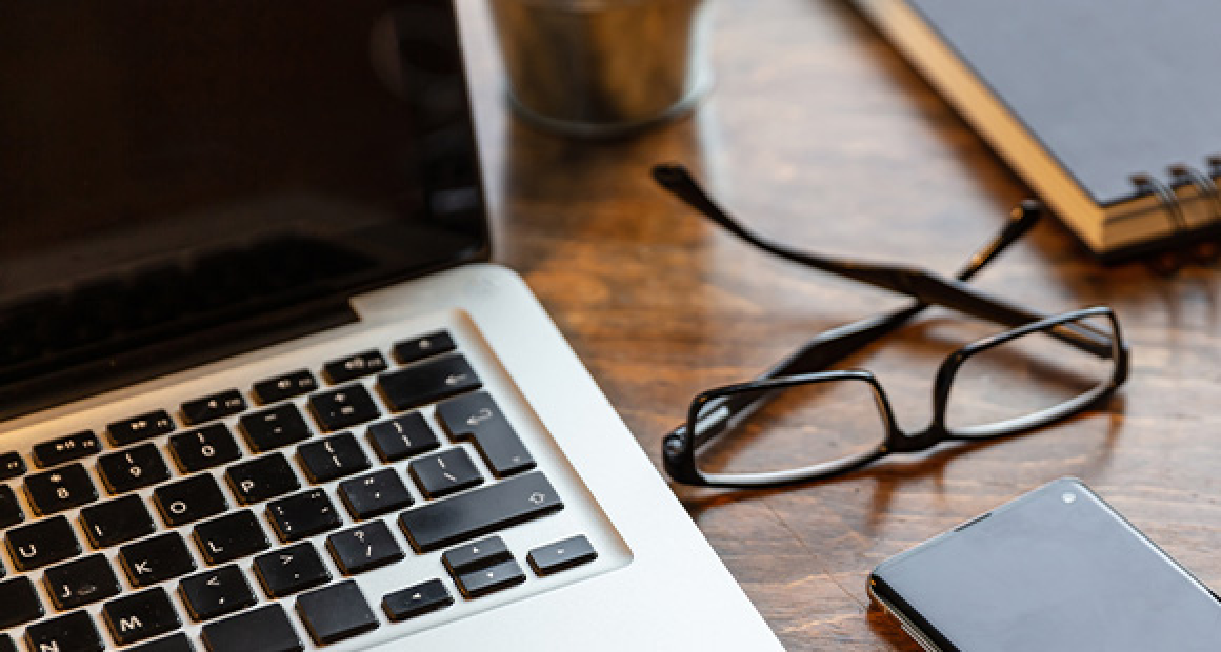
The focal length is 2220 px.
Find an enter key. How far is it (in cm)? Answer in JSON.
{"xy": [485, 432], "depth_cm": 58.2}
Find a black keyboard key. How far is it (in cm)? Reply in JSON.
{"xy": [481, 512], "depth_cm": 56.1}
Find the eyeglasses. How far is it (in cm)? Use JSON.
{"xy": [853, 402], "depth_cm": 62.5}
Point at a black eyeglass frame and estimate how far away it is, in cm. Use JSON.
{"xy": [876, 329], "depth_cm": 64.7}
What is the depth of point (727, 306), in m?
0.662
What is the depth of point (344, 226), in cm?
62.4
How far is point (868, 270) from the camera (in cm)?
65.7
